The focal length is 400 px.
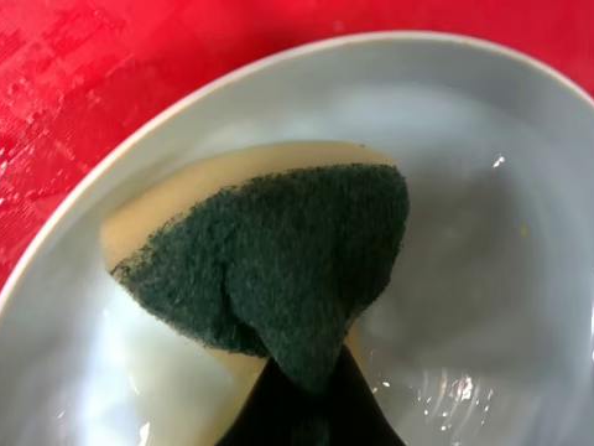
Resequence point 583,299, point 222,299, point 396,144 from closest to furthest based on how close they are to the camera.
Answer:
point 222,299
point 396,144
point 583,299

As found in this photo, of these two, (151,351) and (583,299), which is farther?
(583,299)

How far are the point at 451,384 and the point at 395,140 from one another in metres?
0.079

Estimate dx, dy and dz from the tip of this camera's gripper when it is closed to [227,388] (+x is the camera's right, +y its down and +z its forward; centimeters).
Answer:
(-2.1, 0.8, 0.7)

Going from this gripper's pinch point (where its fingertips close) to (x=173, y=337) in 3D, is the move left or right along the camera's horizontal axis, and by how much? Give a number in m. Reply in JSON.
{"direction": "left", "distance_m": 0.032}

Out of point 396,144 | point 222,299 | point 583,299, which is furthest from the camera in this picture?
point 583,299

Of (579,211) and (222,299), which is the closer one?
(222,299)

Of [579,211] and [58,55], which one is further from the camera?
[579,211]

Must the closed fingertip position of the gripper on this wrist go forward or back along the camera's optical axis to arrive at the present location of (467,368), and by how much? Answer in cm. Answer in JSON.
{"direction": "forward", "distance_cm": 2.8}

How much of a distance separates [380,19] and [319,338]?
7.7cm

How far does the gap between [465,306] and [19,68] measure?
12.4 cm

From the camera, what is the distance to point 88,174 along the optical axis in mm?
88

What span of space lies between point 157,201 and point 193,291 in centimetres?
1.9

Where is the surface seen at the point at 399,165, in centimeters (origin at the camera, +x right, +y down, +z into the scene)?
(2.6, -1.5, 10.1)

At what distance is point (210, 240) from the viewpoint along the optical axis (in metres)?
0.074

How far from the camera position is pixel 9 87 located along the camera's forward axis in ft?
0.266

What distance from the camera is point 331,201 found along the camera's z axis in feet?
0.241

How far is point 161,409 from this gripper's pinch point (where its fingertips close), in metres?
0.039

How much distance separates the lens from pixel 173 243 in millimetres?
75

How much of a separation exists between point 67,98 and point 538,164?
0.383 ft

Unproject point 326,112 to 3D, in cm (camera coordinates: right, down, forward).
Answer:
(0.7, -2.5, 9.1)

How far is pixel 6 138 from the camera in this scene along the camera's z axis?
0.083 metres

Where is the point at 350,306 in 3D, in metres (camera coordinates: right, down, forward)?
(0.011, 0.017, 0.080)

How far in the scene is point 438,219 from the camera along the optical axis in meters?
0.108

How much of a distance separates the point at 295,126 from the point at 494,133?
5.3cm

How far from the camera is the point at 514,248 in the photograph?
116 mm

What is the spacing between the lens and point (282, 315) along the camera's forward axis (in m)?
0.074
